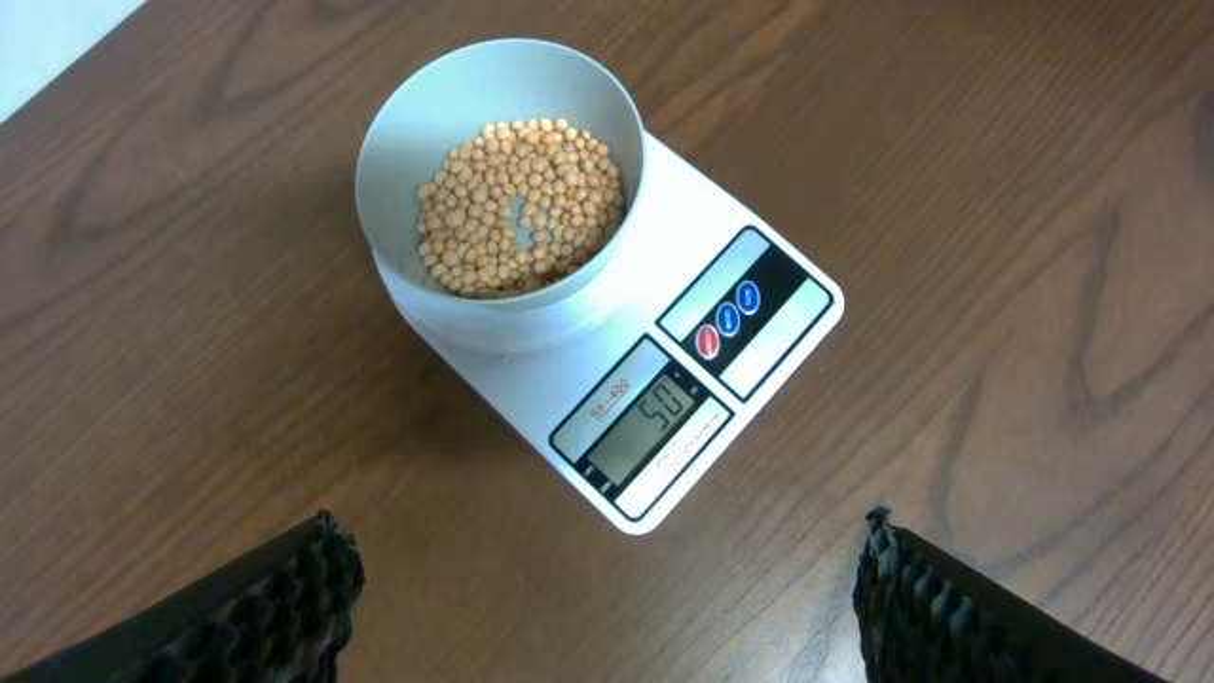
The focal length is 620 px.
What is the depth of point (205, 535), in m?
0.304
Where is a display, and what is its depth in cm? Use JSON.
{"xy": [659, 408], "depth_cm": 28.2}
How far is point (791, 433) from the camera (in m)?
0.291
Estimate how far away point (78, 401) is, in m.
0.331
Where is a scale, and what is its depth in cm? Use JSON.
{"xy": [630, 363], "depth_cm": 28.5}
